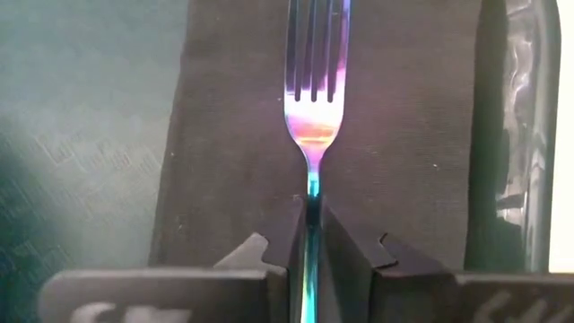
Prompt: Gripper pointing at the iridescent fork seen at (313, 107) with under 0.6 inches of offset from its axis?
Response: No.

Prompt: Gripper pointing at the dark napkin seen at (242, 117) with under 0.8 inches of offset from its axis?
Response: No.

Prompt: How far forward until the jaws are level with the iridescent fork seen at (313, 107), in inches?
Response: 0.8

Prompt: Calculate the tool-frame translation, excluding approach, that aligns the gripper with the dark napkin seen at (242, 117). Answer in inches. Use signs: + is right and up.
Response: -1.1, 1.3

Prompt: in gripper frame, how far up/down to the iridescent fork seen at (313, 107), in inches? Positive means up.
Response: 1.4

